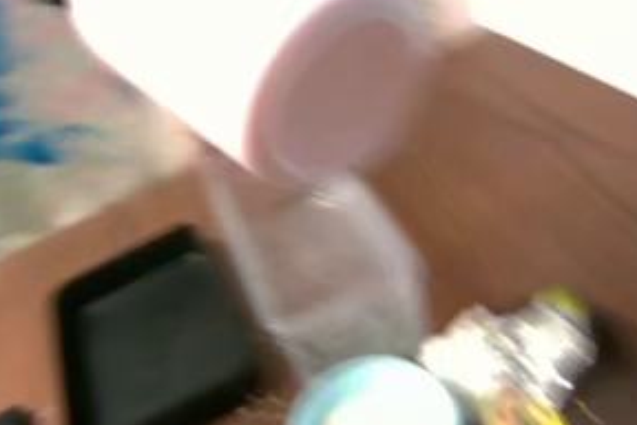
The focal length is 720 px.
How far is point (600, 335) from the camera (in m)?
0.561
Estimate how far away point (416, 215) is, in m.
0.760
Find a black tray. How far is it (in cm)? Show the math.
Position in the image: (155, 333)
Endpoints: (64, 388), (238, 301)
Span in pixels = sqrt((238 - 64)^2 + (388 - 301)^2) = 195 px
Real span: about 19.5 cm
Distance from the camera = focal length * real span / span in pixels = 720 * 19.5 / 195 = 72.0 cm
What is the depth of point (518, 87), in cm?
88.8
